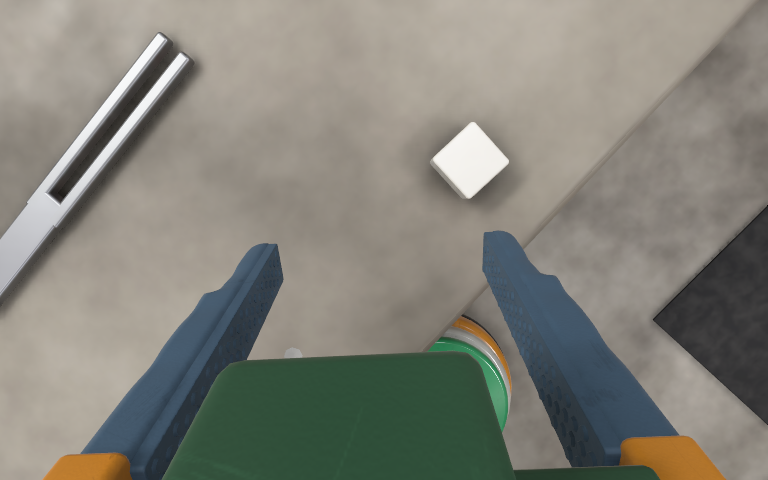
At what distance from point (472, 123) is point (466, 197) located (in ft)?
0.128

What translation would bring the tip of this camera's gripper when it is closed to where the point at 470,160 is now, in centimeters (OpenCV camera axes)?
(4.7, -4.9, 5.4)

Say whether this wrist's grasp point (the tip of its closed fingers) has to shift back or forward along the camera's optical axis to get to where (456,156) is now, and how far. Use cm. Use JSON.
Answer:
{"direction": "forward", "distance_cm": 5.4}

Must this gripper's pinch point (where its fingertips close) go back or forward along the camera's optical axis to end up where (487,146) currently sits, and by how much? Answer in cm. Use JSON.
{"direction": "forward", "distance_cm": 5.3}

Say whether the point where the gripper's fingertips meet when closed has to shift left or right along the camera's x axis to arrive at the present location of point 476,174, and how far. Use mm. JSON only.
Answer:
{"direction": "right", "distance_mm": 50}

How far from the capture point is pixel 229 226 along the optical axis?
253 millimetres

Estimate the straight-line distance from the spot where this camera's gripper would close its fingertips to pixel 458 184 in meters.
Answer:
0.078

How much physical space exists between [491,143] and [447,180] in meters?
0.031

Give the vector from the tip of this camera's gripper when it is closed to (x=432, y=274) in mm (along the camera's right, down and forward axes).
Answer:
(30, 14, 84)

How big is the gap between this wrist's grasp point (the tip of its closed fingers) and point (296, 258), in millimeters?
100

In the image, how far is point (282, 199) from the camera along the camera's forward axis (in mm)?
251

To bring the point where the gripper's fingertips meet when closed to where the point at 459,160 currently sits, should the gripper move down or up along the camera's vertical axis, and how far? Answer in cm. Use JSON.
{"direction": "up", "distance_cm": 4.9}

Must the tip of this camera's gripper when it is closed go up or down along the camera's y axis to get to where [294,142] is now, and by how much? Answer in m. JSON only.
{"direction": "up", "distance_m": 0.064}

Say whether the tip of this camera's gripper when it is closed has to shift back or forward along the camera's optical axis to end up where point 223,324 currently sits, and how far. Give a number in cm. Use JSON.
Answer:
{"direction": "back", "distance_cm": 5.3}

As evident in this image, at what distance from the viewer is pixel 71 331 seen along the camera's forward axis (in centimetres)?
26.3

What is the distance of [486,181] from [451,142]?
2.8cm

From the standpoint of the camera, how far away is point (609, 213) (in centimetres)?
118.7

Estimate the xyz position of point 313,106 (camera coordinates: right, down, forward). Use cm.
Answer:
(-4.1, -7.8, 24.4)

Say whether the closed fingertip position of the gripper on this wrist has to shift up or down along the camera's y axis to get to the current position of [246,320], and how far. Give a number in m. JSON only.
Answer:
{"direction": "down", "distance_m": 0.018}

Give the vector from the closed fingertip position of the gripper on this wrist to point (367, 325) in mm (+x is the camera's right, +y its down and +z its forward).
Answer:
(-9, 46, 88)
